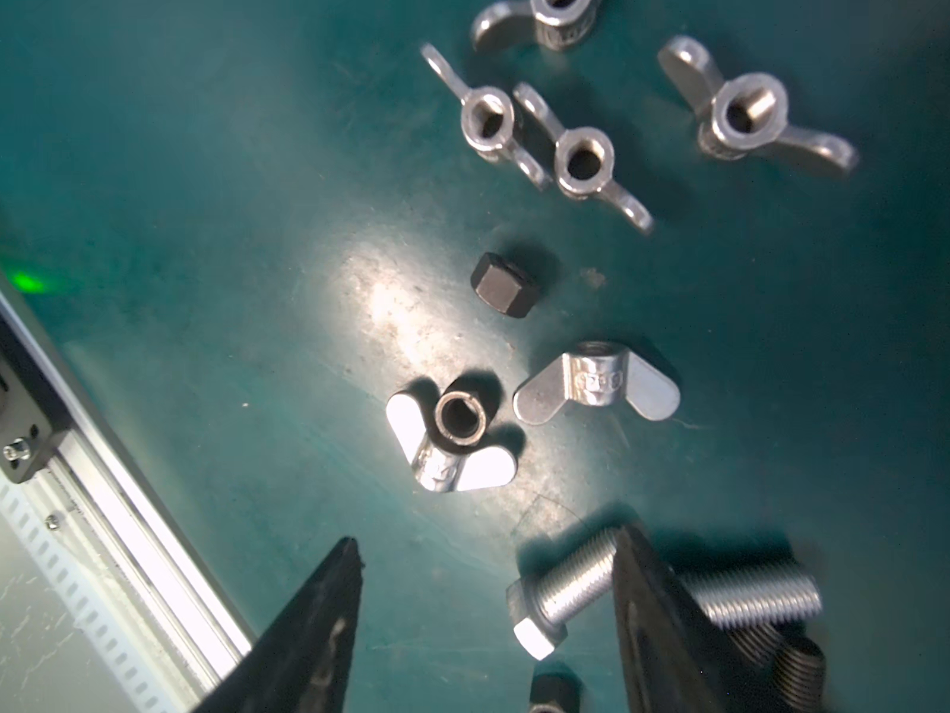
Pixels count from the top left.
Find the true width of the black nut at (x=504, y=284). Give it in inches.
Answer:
0.6 inches.
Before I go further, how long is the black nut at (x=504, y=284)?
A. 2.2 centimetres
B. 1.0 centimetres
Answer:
A
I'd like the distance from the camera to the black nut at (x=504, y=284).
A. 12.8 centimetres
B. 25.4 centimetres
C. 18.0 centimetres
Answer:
A
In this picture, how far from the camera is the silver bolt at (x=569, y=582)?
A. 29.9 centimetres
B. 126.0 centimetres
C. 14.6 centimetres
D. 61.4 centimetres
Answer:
C
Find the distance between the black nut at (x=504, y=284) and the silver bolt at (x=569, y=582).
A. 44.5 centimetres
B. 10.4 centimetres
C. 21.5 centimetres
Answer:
B
